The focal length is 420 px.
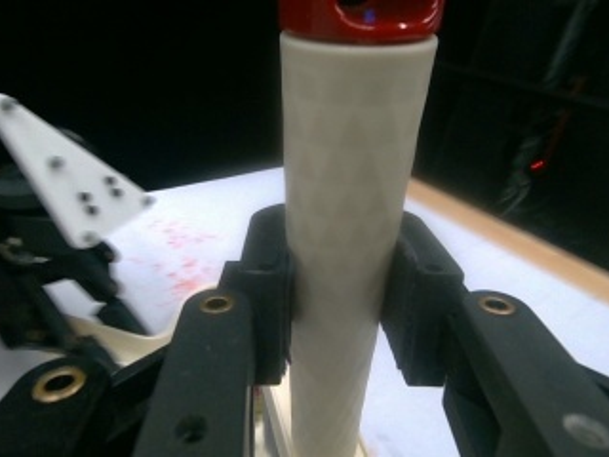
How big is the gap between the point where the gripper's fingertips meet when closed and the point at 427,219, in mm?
421

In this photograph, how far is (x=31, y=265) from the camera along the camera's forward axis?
21.4cm

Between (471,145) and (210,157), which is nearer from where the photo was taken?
(210,157)

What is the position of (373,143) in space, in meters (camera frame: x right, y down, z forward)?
(0.012, -0.014, 0.069)

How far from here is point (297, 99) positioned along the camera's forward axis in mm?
69

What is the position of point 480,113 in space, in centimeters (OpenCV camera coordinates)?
(59.5, -39.0, 140.3)

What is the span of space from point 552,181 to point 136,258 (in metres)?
1.884

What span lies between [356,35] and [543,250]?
53.2 centimetres

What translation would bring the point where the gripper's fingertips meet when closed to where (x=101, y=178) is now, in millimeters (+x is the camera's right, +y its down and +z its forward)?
(-107, -31, 90)

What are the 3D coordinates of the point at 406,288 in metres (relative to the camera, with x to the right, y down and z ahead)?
(0.020, 0.012, 0.080)

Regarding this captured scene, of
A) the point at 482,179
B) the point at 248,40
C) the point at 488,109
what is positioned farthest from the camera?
the point at 482,179

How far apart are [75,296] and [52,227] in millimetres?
160

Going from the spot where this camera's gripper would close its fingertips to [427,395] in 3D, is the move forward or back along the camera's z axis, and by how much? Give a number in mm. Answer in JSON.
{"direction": "forward", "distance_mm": 172}

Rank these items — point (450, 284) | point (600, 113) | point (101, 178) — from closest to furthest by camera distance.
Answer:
point (450, 284)
point (101, 178)
point (600, 113)

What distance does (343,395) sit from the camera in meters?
0.105

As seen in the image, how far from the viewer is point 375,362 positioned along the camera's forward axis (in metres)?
0.303

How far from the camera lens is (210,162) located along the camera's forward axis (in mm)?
1205

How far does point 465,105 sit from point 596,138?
2.086 ft

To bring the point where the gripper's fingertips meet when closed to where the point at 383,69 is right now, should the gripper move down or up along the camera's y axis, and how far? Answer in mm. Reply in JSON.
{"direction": "up", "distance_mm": 31}

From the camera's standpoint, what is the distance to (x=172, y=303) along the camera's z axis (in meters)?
0.333

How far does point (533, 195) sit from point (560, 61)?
54.8 centimetres

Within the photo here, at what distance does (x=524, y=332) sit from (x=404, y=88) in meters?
0.043

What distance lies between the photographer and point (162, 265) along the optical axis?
375 millimetres

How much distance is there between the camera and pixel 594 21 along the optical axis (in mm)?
1579

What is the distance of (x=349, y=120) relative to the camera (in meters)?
0.067

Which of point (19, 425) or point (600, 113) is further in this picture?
point (600, 113)
